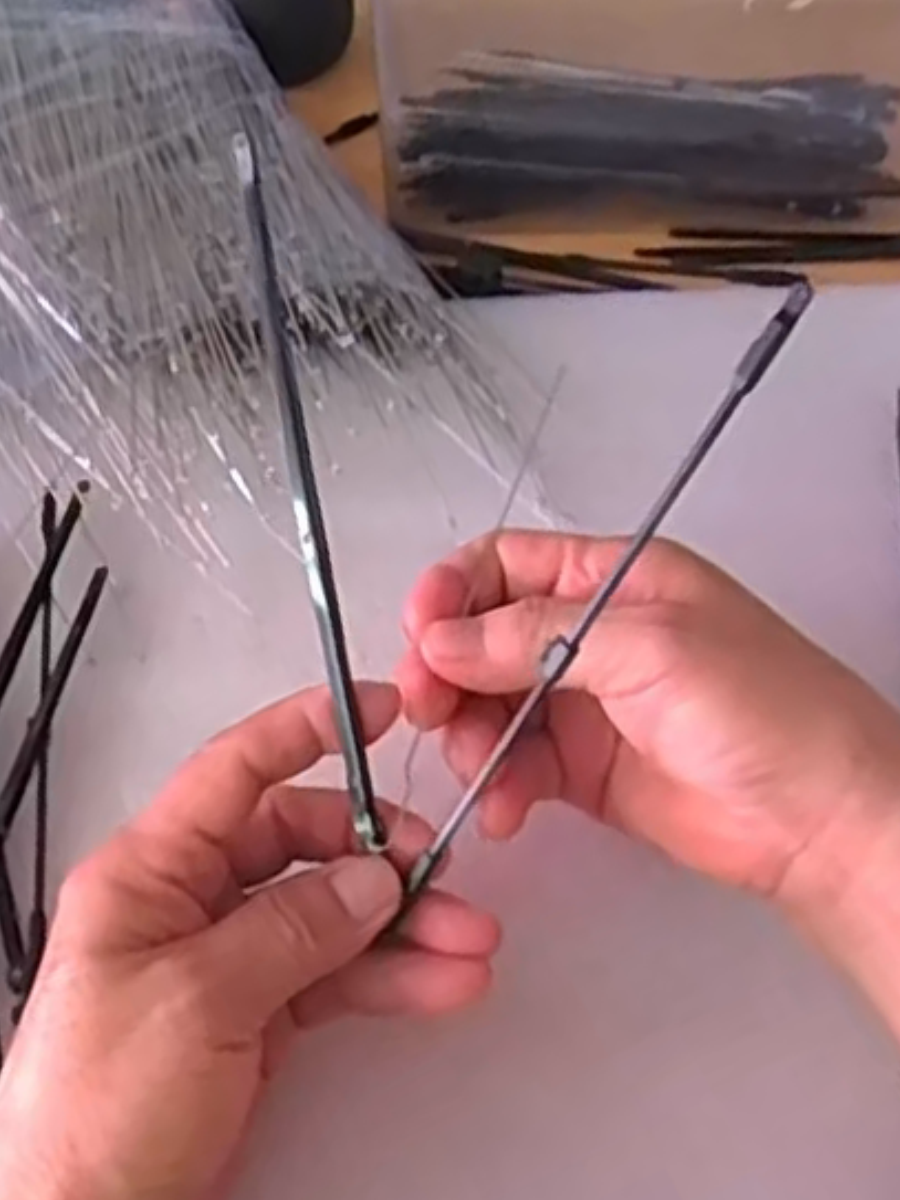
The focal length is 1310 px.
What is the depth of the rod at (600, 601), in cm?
28.1
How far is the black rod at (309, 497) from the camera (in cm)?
30.3
